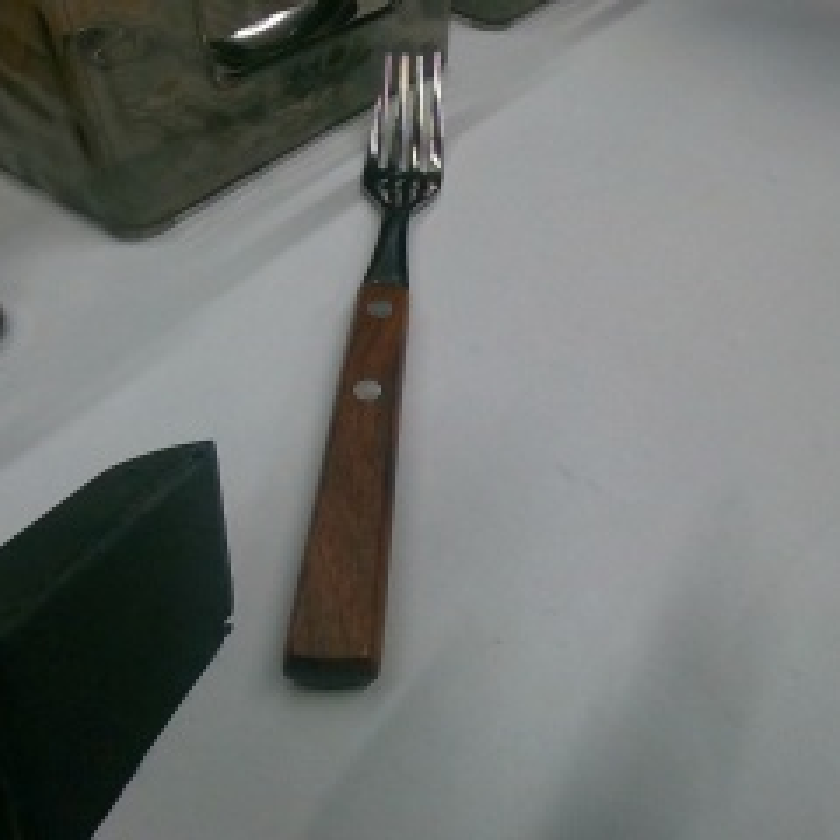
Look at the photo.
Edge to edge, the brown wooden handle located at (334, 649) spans 14 mm.
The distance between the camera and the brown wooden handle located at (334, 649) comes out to 126 mm.
